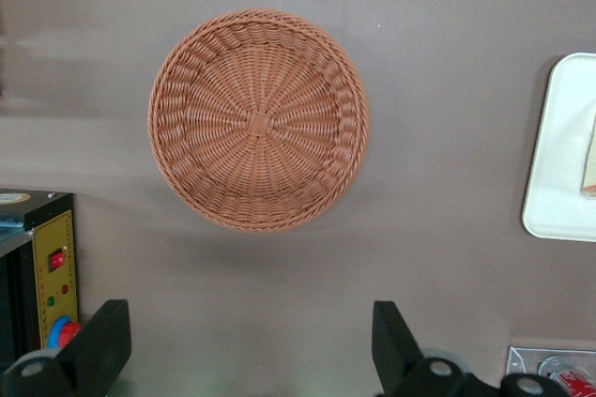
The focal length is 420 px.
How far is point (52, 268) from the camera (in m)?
0.581
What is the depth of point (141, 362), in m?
0.688
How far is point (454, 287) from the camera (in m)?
0.642
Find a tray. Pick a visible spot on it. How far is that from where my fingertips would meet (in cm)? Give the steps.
Where the fingertips would meet: at (254, 307), depth ≈ 16.3 cm
Tray: at (567, 180), depth ≈ 60.1 cm
Forward = object depth - fingertip depth = 60.1 - 16.3 = 43.8 cm
Right of the fingertips ≈ 42.3 cm
Down from the fingertips ≈ -4.4 cm
Straight-line distance = √(forward² + right² + down²) = √(43.8² + 42.3² + (-4.4)²) = 61.0 cm
